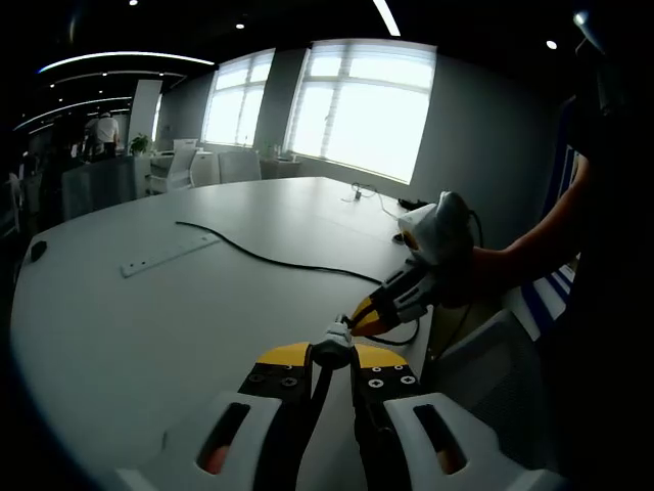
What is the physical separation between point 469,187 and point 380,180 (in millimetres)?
1015

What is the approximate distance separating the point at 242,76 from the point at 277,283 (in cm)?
464.1

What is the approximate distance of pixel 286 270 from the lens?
1.650 ft

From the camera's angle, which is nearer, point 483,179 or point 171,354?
point 171,354

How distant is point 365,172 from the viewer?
2416 mm

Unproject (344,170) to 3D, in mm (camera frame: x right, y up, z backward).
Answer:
(169, 955, -2536)

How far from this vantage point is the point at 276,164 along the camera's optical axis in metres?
2.442

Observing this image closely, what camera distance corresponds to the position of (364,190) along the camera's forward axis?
6.255ft

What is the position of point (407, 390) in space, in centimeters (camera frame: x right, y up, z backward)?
(2.8, -5.2, -6.3)

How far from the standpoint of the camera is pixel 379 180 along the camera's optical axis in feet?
7.741

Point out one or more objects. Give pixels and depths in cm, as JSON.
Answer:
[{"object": "gland", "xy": [333, 338], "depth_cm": 11.8}]

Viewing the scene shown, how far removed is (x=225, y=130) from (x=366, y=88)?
2.971 metres

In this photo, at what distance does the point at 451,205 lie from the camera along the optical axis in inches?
7.59

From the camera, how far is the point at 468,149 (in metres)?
1.737

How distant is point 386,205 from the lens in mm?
1532

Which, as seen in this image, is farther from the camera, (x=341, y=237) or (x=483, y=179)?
(x=483, y=179)

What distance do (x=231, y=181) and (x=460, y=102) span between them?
2.431m
